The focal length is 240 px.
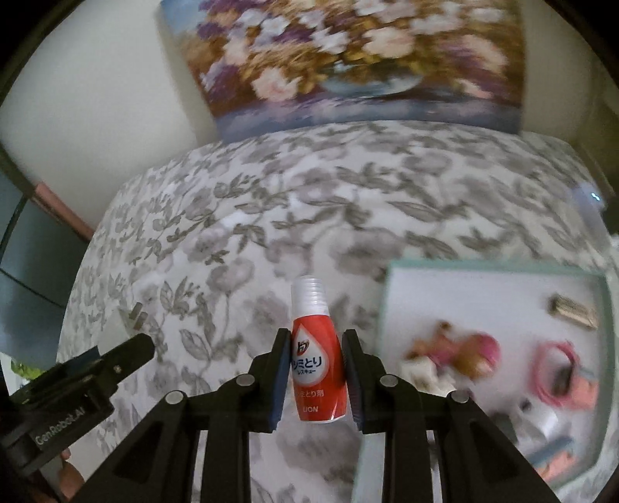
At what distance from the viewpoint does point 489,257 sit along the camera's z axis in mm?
201

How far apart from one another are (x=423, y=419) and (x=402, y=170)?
0.295 meters

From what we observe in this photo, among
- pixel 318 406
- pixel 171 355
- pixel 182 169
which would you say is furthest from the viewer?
pixel 182 169

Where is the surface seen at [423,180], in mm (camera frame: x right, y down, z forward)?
(138, -116, 261)

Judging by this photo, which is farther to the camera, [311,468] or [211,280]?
[211,280]

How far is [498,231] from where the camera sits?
0.681ft

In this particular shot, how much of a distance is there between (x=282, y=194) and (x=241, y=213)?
0.205 ft

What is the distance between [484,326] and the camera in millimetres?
174

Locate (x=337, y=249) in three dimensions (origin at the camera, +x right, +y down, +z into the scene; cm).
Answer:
(2.5, -2.4, 25.0)

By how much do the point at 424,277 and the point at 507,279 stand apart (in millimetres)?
92

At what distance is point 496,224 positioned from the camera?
8.30 inches

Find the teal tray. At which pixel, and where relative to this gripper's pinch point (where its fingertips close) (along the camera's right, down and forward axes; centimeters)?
[491, 266], offset (16.2, -4.2, 4.4)

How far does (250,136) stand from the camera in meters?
0.412

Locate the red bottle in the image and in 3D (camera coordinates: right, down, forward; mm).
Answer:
(317, 371), at (2, 45, 103)

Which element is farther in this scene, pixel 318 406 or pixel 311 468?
pixel 311 468

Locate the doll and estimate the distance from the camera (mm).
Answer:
[457, 350], 151 mm

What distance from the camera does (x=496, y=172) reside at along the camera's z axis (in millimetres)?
237

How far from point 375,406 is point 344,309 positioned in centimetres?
15.3

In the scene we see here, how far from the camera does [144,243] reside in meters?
0.369

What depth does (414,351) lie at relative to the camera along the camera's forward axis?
162 mm
